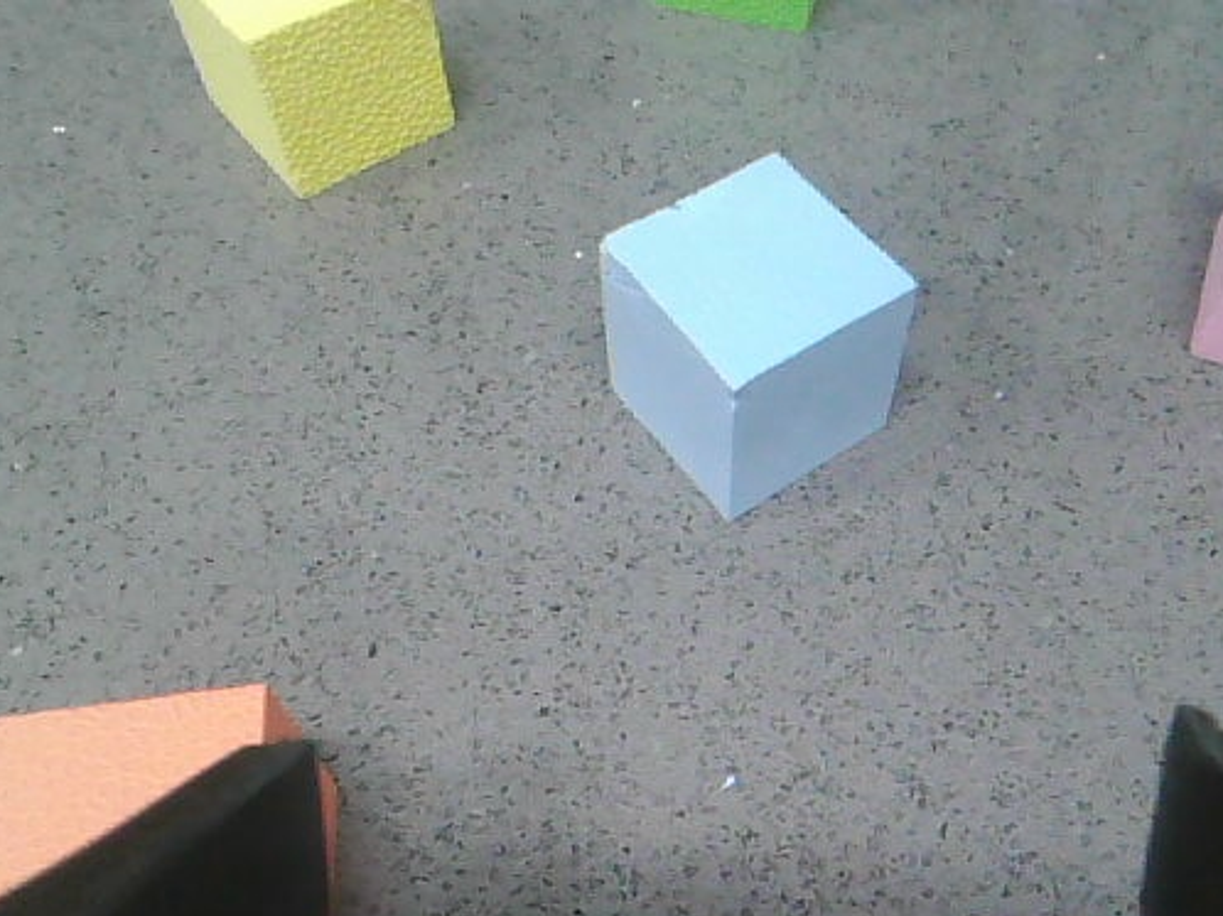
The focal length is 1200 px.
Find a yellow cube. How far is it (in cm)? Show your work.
Location: (320, 84)
Endpoints: (212, 98), (453, 98)
Apparent span = 453 - 212 = 241 px
True span ≈ 8.0 cm
Distance = focal length * true span / apparent span = 1200 * 8.0 / 241 = 39.8 cm
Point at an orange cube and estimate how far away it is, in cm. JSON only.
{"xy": [97, 796], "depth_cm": 22.8}
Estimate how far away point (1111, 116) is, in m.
0.434
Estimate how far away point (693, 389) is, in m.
0.308
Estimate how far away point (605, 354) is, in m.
0.369
